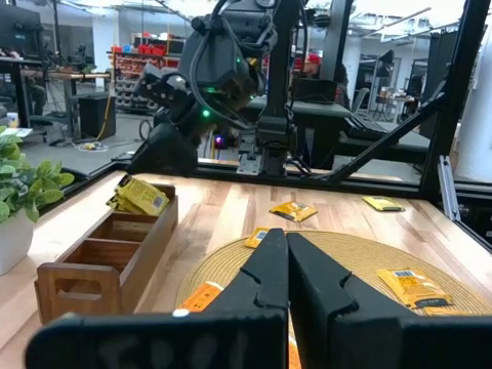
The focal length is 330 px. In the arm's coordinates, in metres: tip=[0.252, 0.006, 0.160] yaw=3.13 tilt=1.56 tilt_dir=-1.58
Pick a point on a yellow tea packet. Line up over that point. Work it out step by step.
Yellow tea packet: at (146, 196)
Spot straight below the gripper: below the image
Error right in the image ≈ -0.163 m
Error up in the image ≈ 0.349 m
Image right, in the arm's axes = (cos(yaw), sin(yaw)) = (cos(3.13), sin(3.13)) = (-1.000, 0.012)
Image up, in the arm's axes = (-sin(yaw), cos(yaw)) = (-0.012, -1.000)
Move = error right × image right + error up × image up = -0.163 × (-1.000, 0.012) + 0.349 × (-0.012, -1.000) = (0.159, -0.351) m
New position = tip + move = (0.252, 0.006) + (0.159, -0.351) = (0.411, -0.345) m
Distance to move = √(0.159² + (-0.351)²) = 0.385 m
Lined up already (within 0.02 m)? 0.385 ≥ 0.02, so no
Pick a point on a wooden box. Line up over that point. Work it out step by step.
Wooden box: at (93, 283)
Spot straight below the gripper: below the image
Error right in the image ≈ -0.149 m
Error up in the image ≈ 0.155 m
Image right, in the arm's axes = (cos(yaw), sin(yaw)) = (cos(3.13), sin(3.13)) = (-1.000, 0.012)
Image up, in the arm's axes = (-sin(yaw), cos(yaw)) = (-0.012, -1.000)
Move = error right × image right + error up × image up = -0.149 × (-1.000, 0.012) + 0.155 × (-0.012, -1.000) = (0.147, -0.157) m
New position = tip + move = (0.252, 0.006) + (0.147, -0.157) = (0.399, -0.151) m
Distance to move = √(0.147² + (-0.157)²) = 0.215 m
Lined up already (within 0.02 m)? 0.215 ≥ 0.02, so no
